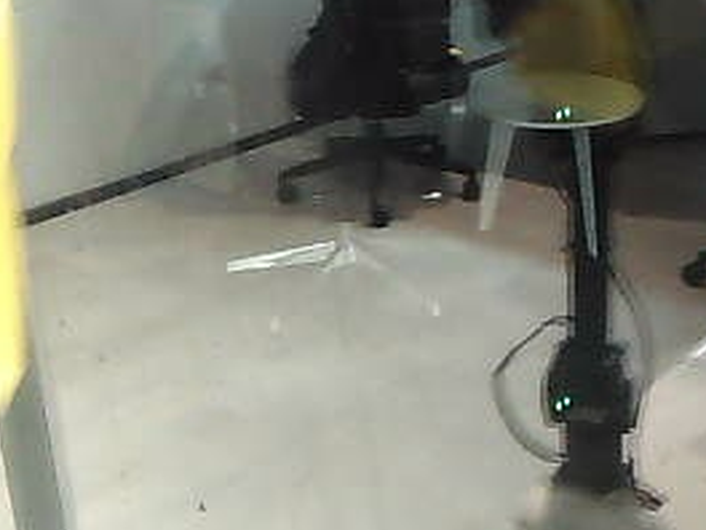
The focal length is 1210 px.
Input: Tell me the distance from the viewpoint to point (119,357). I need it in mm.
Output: 3202 millimetres.
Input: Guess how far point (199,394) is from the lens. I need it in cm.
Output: 300.8 centimetres.
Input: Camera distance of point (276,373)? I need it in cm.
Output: 308.2 centimetres.
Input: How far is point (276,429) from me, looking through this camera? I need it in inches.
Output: 112.1 inches.
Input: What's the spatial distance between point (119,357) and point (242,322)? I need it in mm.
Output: 338 millimetres.
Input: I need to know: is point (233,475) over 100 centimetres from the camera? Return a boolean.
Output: True
